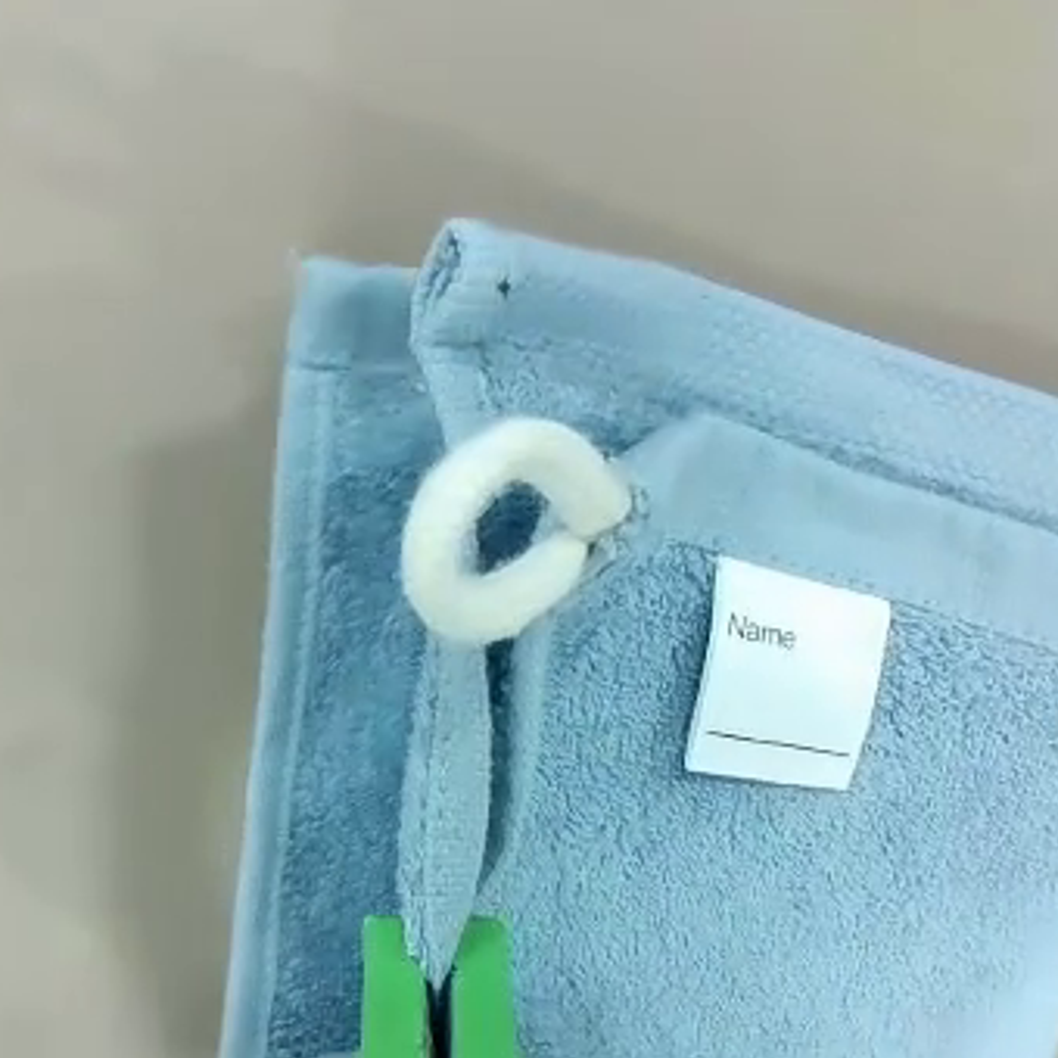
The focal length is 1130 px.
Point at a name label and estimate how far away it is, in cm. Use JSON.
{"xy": [785, 673], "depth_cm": 15.9}
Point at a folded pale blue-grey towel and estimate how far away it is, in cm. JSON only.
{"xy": [838, 947], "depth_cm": 17.4}
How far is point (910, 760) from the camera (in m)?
0.165
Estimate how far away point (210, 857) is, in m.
0.195
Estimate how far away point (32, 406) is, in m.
0.168
